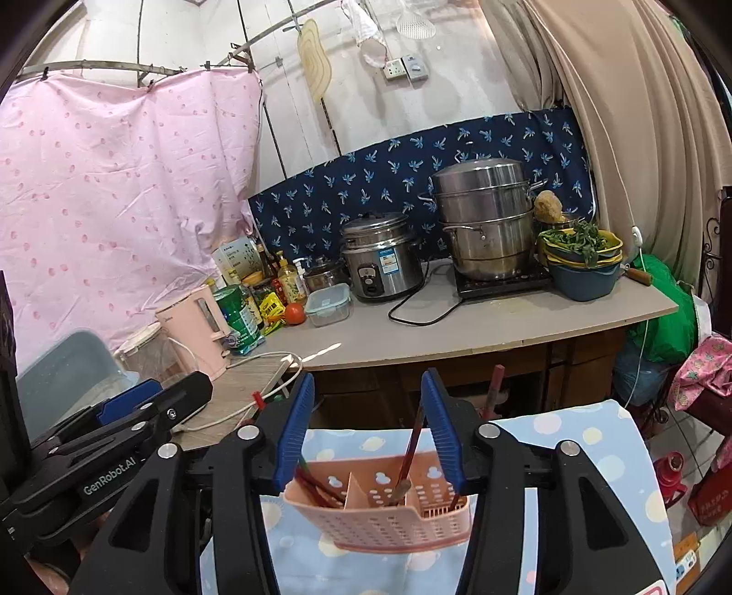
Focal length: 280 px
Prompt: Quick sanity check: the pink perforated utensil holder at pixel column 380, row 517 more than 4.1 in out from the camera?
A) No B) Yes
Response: B)

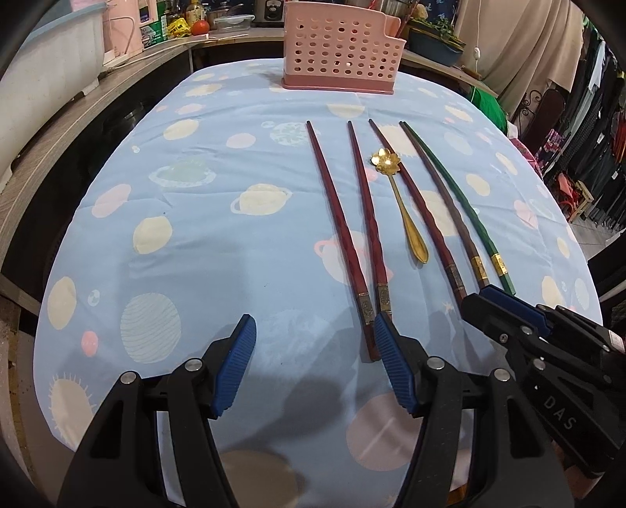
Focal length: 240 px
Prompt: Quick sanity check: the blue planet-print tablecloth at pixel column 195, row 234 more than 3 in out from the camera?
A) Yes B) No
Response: A)

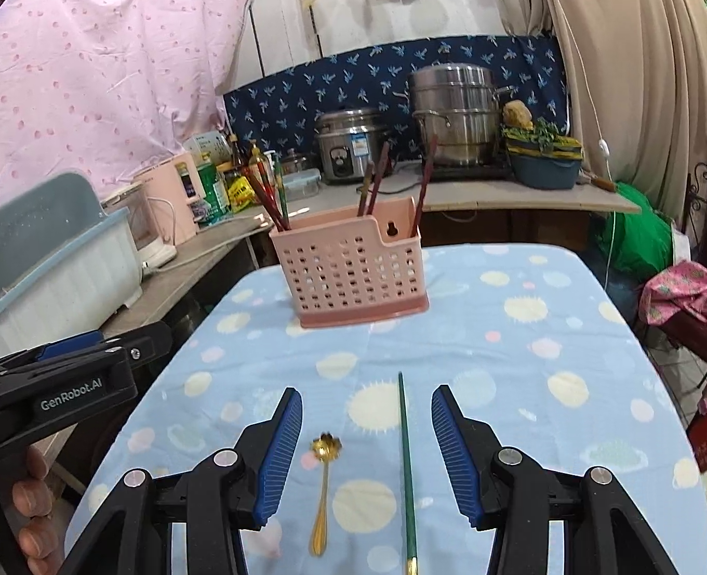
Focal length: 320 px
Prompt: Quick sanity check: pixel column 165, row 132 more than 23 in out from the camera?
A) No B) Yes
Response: B)

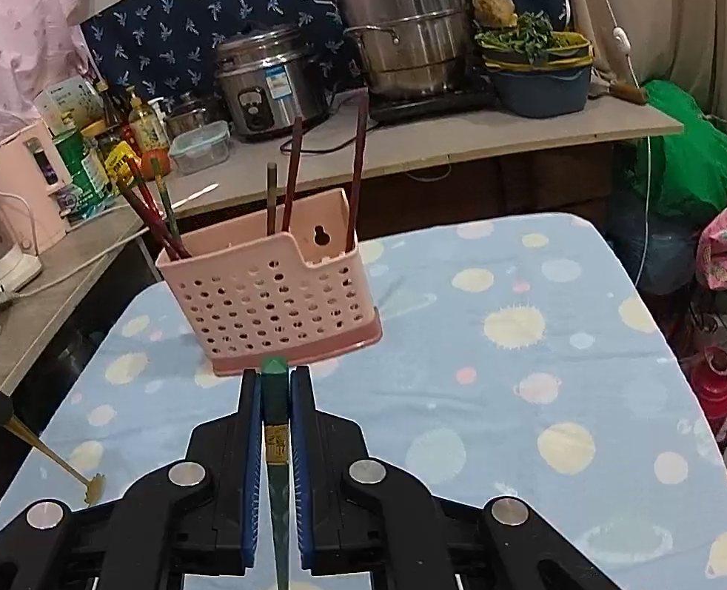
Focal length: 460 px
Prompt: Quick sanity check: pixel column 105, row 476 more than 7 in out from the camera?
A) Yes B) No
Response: A)

